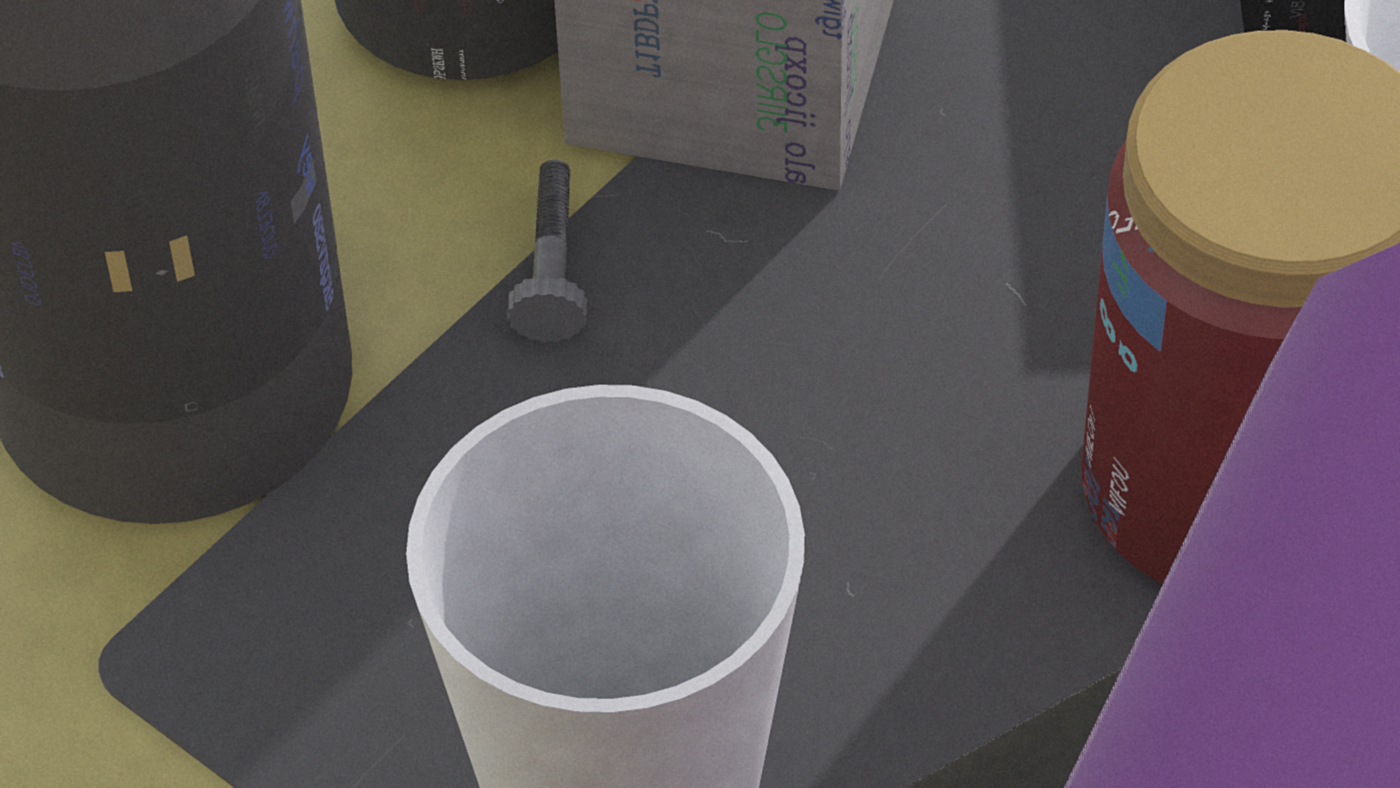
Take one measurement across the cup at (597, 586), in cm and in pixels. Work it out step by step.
Real span ≈ 7.8 cm
Edges: (411, 586), (798, 586)
Apparent span = 798 - 411 = 387 px
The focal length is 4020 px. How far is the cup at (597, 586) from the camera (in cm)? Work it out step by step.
Distance from the camera = focal length × real span / apparent span = 4020 × 7.8 / 387 = 81.0 cm
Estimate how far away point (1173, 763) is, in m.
0.412
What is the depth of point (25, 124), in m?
0.836
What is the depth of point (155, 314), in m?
0.888
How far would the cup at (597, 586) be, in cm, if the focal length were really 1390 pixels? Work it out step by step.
Distance from the camera = focal length × real span / apparent span = 1390 × 7.8 / 387 = 28.0 cm
